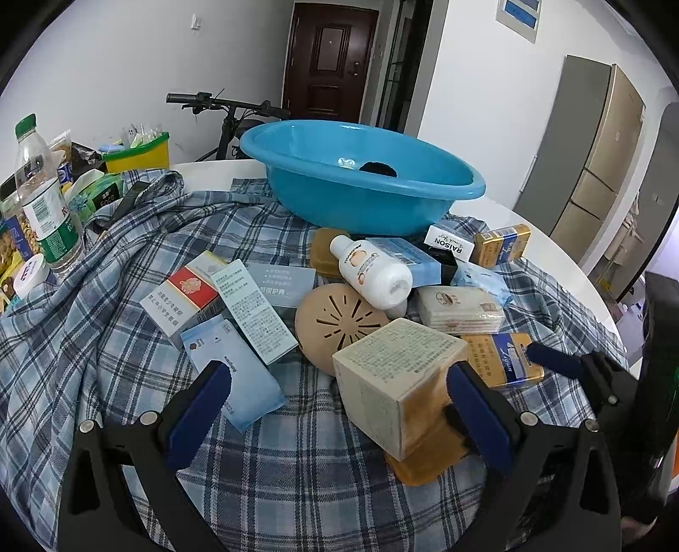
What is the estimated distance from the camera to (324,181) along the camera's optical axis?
236 mm

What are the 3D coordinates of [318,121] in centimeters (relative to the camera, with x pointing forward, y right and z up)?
(41.9, -3.8, 31.1)

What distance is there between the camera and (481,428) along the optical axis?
0.073m

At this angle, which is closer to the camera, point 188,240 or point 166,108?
point 188,240

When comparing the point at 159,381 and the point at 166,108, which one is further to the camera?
the point at 166,108

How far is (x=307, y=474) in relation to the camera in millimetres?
134

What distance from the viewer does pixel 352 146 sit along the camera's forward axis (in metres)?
0.452

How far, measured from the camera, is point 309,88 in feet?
10.126

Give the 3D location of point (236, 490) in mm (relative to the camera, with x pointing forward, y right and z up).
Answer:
(119, -65, -130)

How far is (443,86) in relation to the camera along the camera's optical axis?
1.095 meters

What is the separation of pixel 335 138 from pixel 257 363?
434mm

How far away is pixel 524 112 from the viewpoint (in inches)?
43.44

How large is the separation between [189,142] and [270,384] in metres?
1.409

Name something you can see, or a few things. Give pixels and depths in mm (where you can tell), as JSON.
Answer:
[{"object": "water bottle", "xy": [47, 204]}, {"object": "yellow tub", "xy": [140, 151], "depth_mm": 312}, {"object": "white bottle", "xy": [374, 272], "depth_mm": 185}, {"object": "blue basin", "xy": [361, 187]}, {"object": "tan round disc", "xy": [335, 323], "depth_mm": 196}, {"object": "blue plaid cloth", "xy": [77, 340]}]

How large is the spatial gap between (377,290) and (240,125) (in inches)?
49.31

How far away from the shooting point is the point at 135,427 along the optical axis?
2.14 inches

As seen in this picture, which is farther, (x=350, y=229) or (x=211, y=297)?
(x=350, y=229)

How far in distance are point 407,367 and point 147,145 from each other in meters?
0.507
